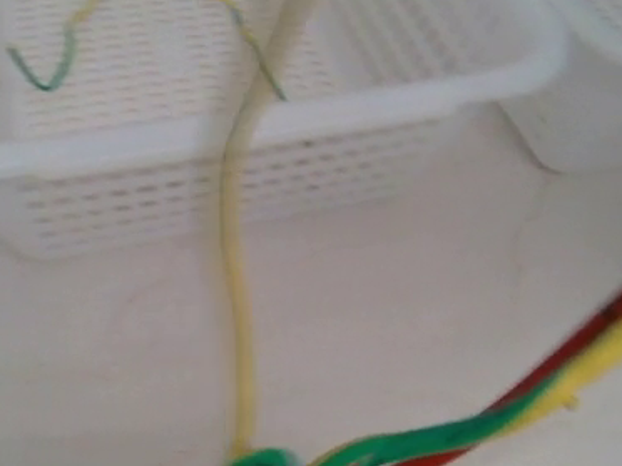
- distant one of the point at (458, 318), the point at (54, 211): the point at (458, 318)
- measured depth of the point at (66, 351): 267 mm
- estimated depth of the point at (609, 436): 275 mm
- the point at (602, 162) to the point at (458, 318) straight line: 128 mm
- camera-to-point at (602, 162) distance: 361 mm
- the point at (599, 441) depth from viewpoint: 273 mm
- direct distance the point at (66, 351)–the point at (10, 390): 27 mm
